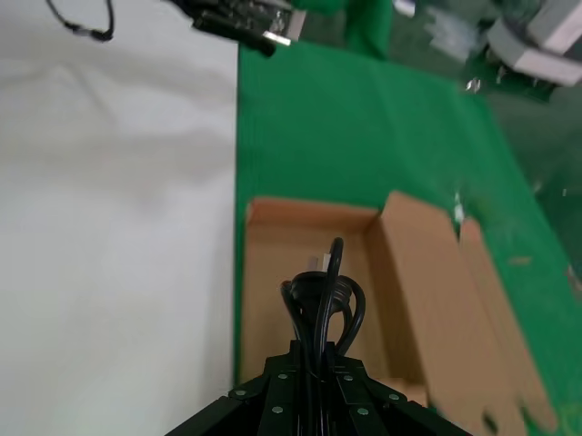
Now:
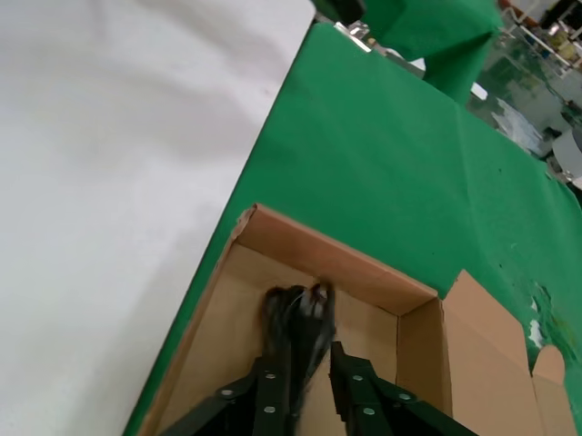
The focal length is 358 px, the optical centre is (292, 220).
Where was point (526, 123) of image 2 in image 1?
[459, 21]
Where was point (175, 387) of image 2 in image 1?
[248, 308]
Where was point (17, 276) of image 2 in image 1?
[147, 280]
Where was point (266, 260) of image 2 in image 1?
[271, 227]
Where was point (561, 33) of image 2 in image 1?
out of view
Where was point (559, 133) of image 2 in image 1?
[492, 21]
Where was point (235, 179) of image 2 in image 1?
[233, 184]
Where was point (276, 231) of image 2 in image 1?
[271, 208]
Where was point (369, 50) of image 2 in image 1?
[289, 41]
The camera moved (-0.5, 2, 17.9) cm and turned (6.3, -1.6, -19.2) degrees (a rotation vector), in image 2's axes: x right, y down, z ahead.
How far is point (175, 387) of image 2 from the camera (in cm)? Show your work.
Match in image 1: (248, 308)
Lens distortion: small
With the camera's turn undone = (248, 308) rotated by (-6.3, 1.6, 19.2) degrees = (223, 331)
Parallax in y = 331 - 387 = -56 px
Pixels from centre = 331 - 220 = 111 px
Depth = (focal length · move down - pixels from centre · move ahead) / parallax = (358 · 2 - 111 · 17.9) / (-56) = (716 - 1986.9) / (-56) = -1270.9 / (-56) = 22.7 cm
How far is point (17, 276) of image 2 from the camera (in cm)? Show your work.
Match in image 1: (147, 280)
Lens distortion: small
With the camera's turn undone = (147, 280) rotated by (-6.3, 1.6, 19.2) degrees = (138, 269)
Parallax in x = 138 - 17 = 121 px
Pixels from centre = 138 - 292 = -154 px
Depth = (focal length · move right - pixels from centre · move ahead) / parallax = (358 · (-0.5) - (-154) · 17.9) / 121 = (-179 - (-2756.6)) / 121 = 2577.6 / 121 = 21.3 cm
